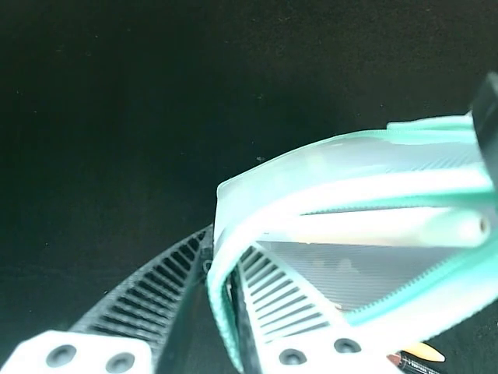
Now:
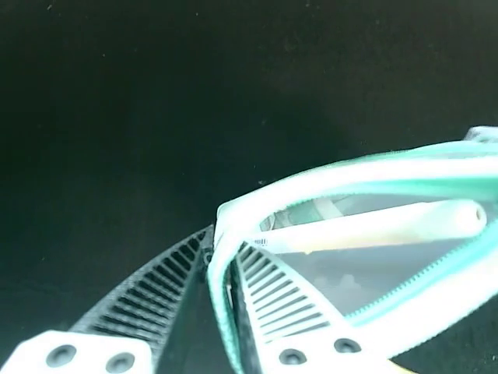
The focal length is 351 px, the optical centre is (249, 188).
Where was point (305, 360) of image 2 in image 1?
on the gripper
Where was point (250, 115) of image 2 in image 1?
[246, 57]
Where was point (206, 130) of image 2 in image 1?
[195, 77]
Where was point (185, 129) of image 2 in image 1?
[170, 77]
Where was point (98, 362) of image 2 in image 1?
on the gripper
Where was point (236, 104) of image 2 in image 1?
[229, 43]
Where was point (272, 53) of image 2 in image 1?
out of view
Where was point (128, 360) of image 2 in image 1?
on the gripper
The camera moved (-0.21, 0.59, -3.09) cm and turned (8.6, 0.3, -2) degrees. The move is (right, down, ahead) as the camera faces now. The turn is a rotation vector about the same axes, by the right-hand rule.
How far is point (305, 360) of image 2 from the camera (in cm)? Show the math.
Match in image 1: it moves with the camera, so can't triangulate
Depth by eye ~ 7.5 cm
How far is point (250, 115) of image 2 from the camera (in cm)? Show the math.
Match in image 1: (246, 57)
Lens distortion: small
Without the rotation = (246, 57) rotated by (-8.6, -0.3, 2) degrees = (248, 114)
Disparity in x = 248 - 250 = -2 px, too small to triangulate
Depth by eye ~ 28.0 cm
